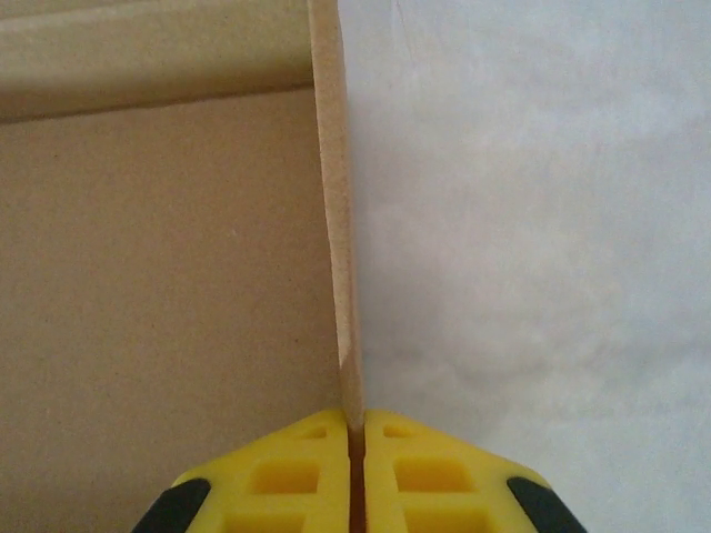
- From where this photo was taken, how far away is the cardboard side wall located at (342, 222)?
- 7.7 centimeters.
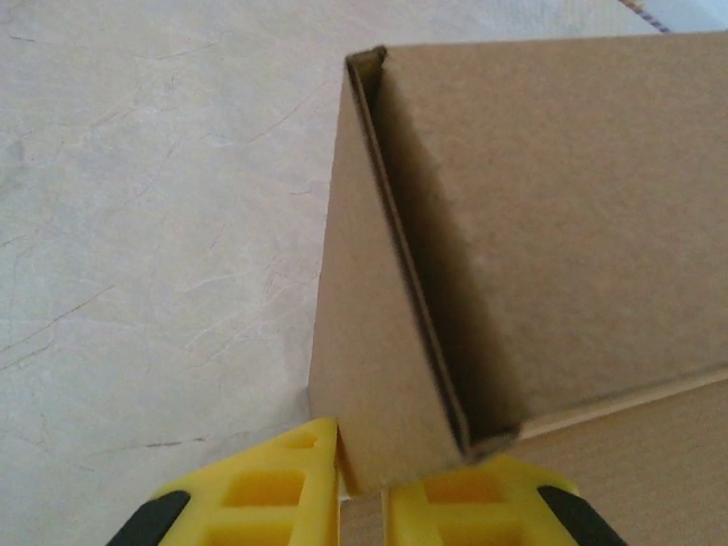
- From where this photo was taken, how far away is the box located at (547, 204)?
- 4.0 centimeters.
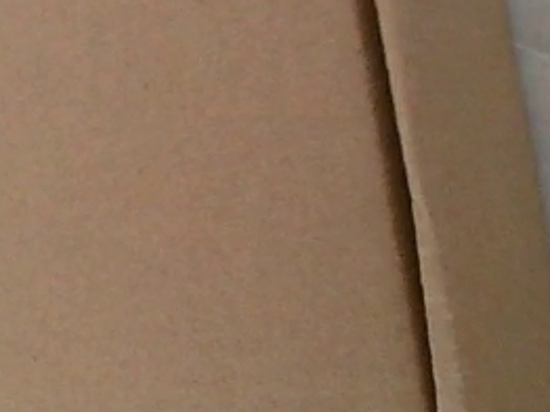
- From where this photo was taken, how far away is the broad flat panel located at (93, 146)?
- 14.2 centimeters.
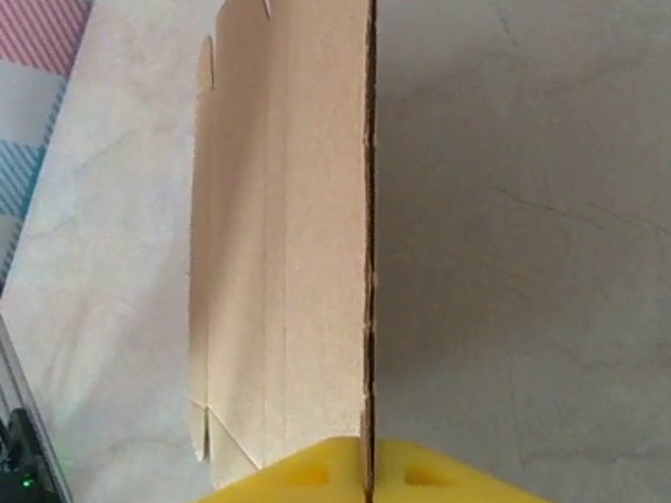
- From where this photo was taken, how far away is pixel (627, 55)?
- 25.5 centimeters.
